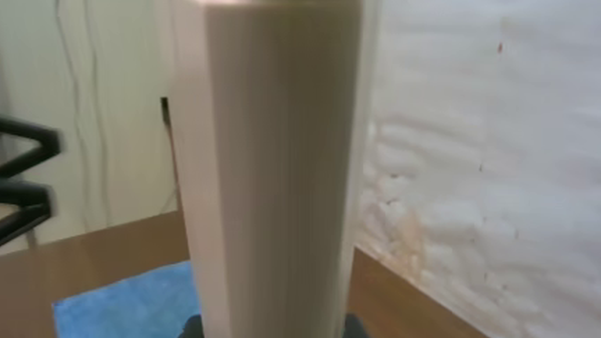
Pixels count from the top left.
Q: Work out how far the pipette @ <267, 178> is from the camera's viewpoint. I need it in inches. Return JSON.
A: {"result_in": 2.0}
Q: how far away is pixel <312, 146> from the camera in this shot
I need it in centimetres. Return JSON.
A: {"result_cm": 5.0}
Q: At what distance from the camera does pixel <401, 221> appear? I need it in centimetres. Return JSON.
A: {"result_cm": 72.6}
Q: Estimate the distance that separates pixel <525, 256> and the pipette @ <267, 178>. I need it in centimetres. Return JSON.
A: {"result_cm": 59.3}
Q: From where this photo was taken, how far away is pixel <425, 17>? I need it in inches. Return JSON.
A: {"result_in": 24.9}
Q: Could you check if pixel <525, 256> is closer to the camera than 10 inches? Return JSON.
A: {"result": false}
